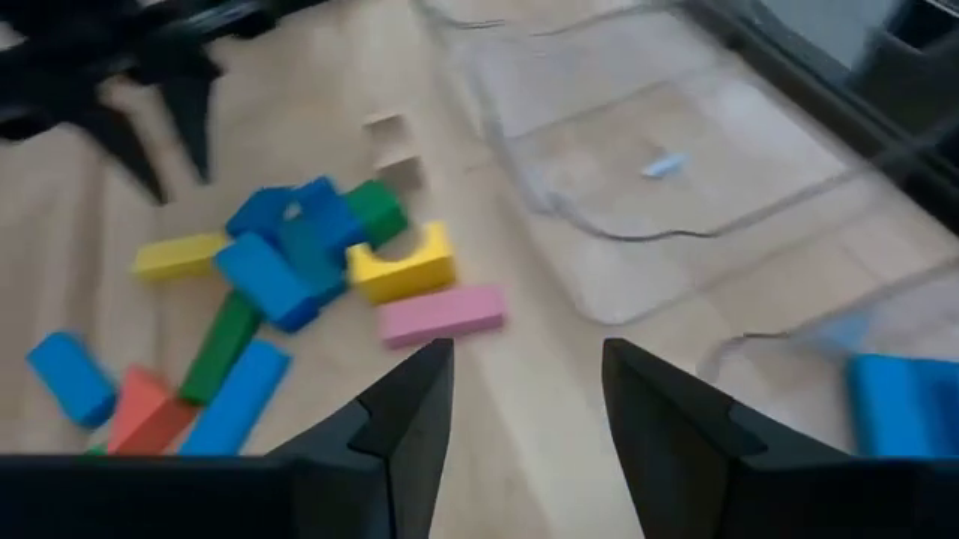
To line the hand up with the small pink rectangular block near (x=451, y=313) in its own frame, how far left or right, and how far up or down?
1.2 inches to the left; 2.8 inches down
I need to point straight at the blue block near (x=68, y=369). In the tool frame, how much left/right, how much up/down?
10.9 inches to the left; 4.4 inches down
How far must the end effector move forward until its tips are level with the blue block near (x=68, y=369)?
~6.7 inches
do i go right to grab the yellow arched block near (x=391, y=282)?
no
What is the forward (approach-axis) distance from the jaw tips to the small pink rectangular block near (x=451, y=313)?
~6.7 inches
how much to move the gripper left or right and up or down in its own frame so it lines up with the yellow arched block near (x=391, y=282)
2.7 inches to the left; 2.3 inches down
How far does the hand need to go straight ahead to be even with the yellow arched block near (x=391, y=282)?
~7.4 inches
